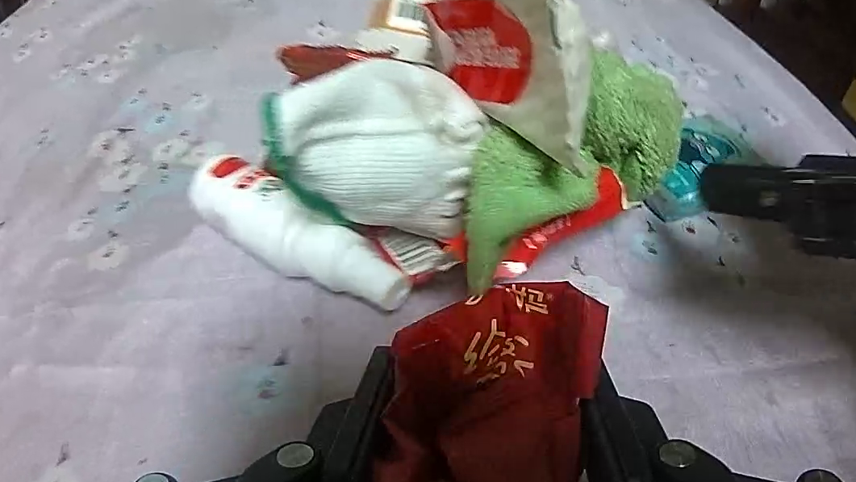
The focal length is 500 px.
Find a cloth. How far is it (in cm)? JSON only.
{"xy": [375, 144], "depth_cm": 14.1}
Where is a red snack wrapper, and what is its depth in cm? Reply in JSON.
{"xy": [478, 468], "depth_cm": 8.7}
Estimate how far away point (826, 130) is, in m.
0.314
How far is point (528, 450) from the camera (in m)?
0.090
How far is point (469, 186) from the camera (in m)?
0.149
